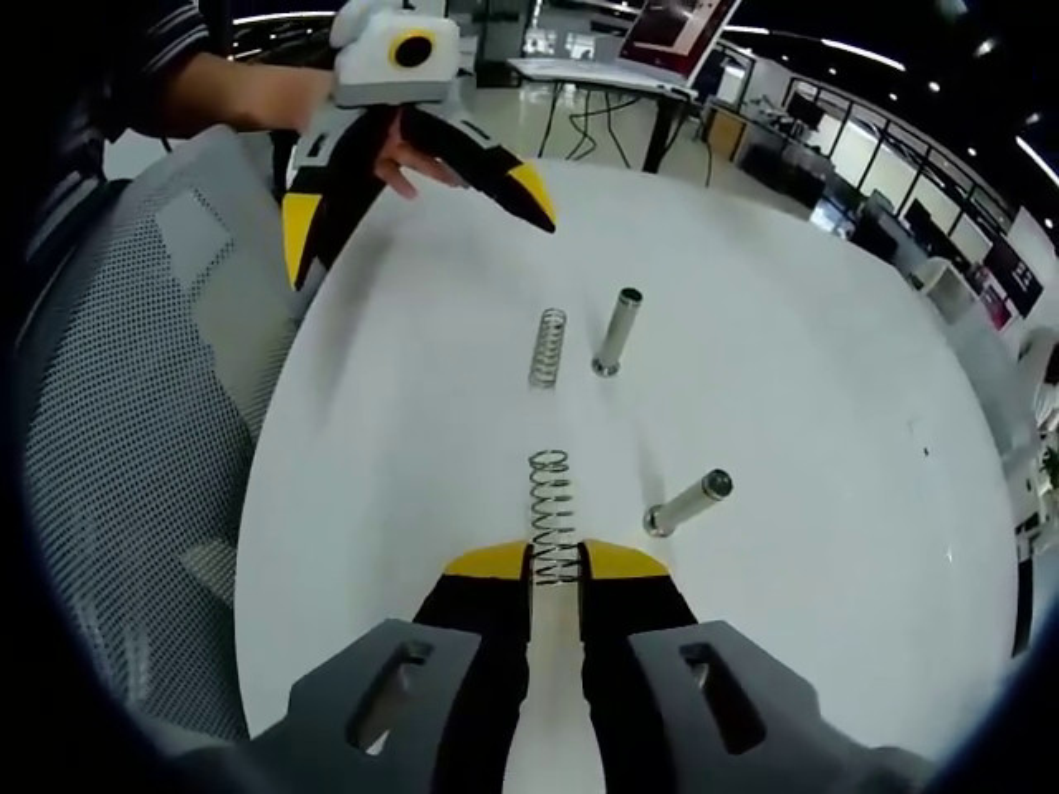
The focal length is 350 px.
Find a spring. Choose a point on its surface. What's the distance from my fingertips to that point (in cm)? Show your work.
Where the fingertips would meet: at (554, 552), depth ≈ 12.5 cm
Spring: at (546, 521), depth ≈ 15.4 cm
Forward = object depth − fingertip depth = 15.4 − 12.5 = 2.9 cm
Right of the fingertips ≈ -0.3 cm
Down from the fingertips ≈ -0.2 cm
Distance = √(forward² + right² + down²) = √(2.9² + (-0.3)² + (-0.2)²) = 2.9 cm
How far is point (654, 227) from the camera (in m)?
0.335
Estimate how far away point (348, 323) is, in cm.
21.3
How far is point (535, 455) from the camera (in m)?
0.173
